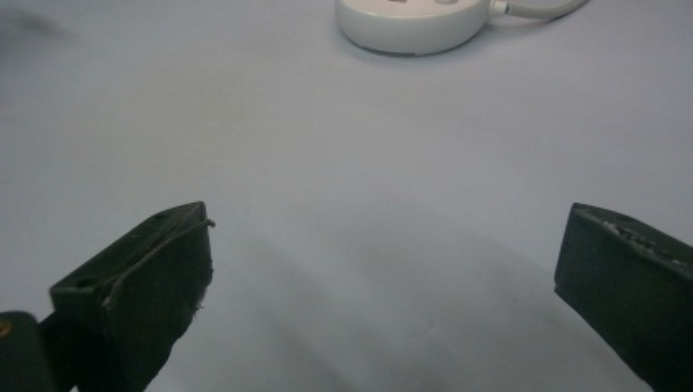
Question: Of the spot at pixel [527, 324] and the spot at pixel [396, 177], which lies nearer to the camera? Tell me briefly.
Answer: The spot at pixel [527, 324] is closest.

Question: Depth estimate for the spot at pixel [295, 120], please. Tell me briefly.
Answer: Depth: 0.221 metres.

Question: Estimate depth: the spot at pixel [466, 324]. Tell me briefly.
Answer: Around 0.135 metres.

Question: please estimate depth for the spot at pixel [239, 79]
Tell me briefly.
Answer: Roughly 0.256 metres.

